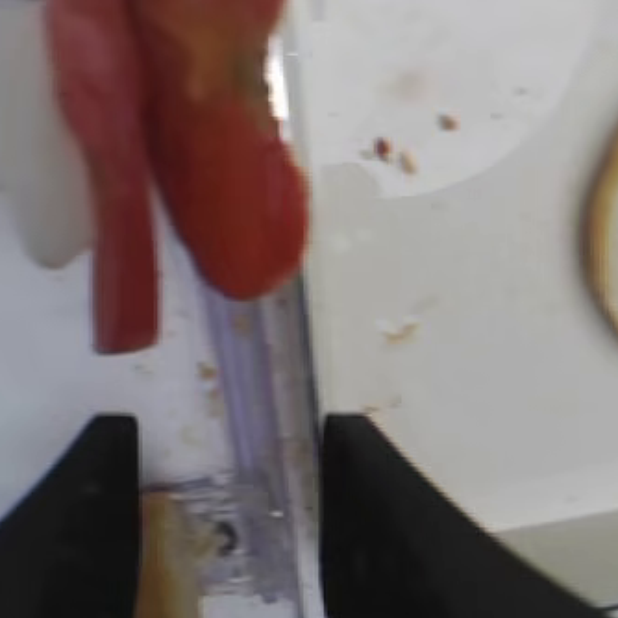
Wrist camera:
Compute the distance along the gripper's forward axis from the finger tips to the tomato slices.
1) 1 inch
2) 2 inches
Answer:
2
